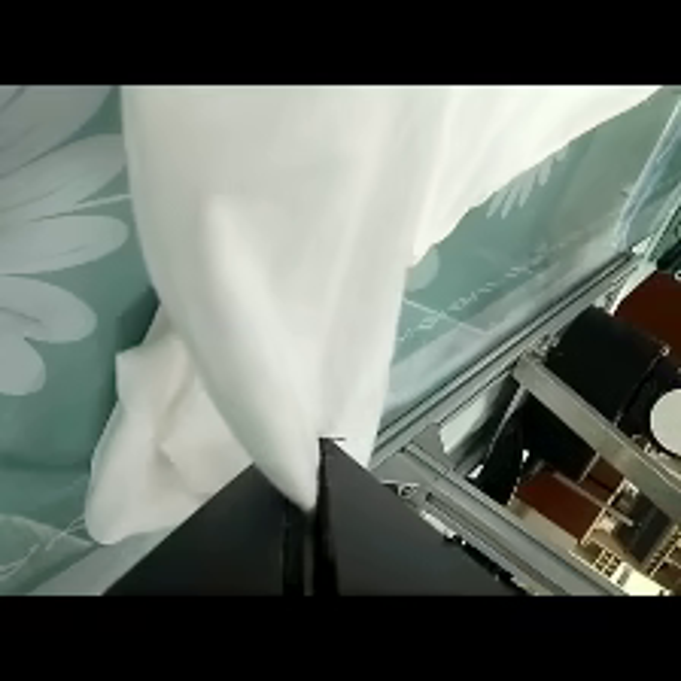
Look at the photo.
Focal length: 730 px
What is the depth separation between pixel (123, 442) and pixel (579, 381), the farther of the two?
approx. 36.3cm
So how far is pixel (123, 442) from pixel (579, 381)?
approx. 44.8cm
What distance separates pixel (104, 326) from pixel (576, 329)?
approx. 48.8cm
How far is pixel (576, 329) from where the picture was taken?
approx. 59.8cm
